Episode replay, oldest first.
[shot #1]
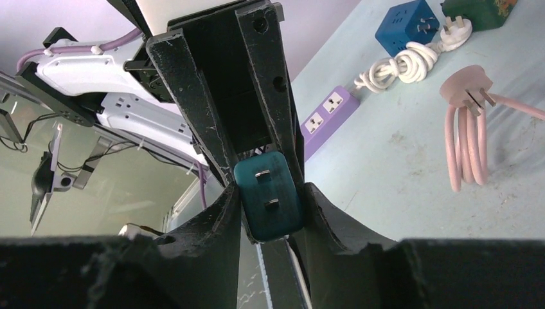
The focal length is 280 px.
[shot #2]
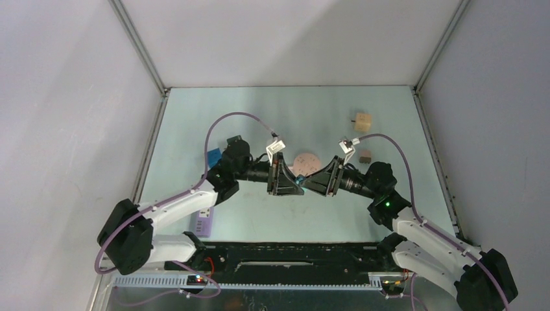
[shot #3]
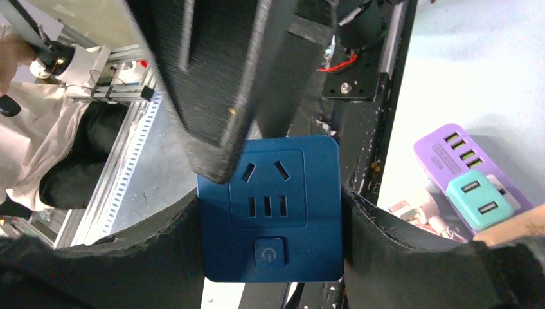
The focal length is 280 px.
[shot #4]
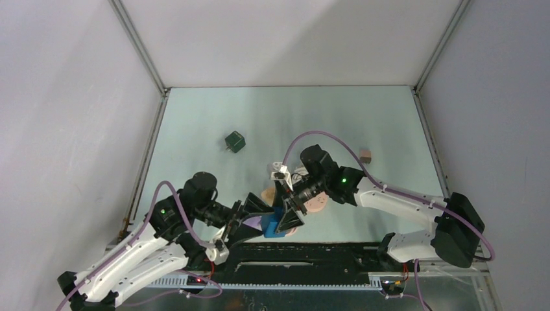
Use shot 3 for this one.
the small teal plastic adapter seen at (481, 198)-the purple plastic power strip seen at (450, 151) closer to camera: the small teal plastic adapter
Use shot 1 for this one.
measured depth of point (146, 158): 0.880 m
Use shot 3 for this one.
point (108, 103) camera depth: 0.784 m
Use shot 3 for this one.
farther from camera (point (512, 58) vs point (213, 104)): point (512, 58)
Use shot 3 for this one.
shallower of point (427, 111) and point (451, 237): point (451, 237)
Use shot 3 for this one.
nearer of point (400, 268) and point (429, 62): point (400, 268)
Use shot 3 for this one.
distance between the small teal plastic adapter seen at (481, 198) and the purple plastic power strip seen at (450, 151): 0.072 m
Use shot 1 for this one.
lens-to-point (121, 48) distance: 0.315 m
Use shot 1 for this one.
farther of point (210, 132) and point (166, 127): point (166, 127)
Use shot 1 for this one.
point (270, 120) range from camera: 0.159 m
